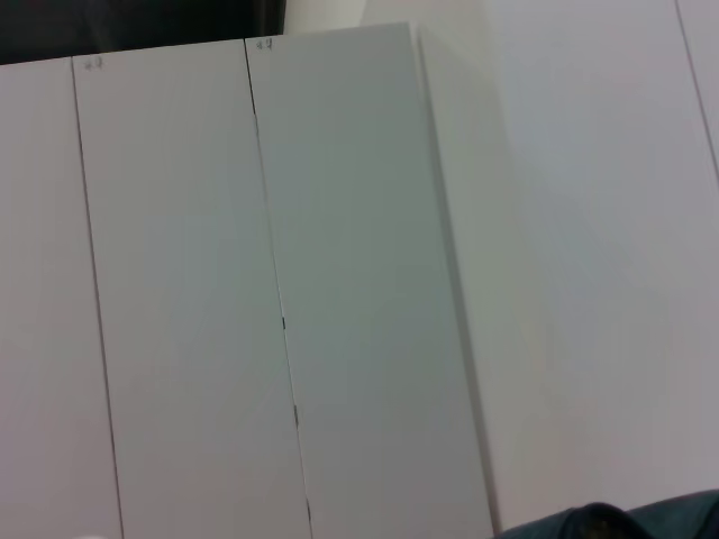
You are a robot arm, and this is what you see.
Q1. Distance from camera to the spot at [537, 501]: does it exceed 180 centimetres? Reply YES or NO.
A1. NO

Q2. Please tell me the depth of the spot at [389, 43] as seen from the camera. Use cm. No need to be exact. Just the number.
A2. 144

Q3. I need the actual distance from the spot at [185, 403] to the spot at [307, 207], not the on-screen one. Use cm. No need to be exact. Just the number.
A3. 43

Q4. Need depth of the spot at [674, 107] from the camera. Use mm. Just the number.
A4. 640

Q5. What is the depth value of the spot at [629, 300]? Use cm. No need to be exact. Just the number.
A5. 76

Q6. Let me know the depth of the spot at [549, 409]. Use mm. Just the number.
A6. 992

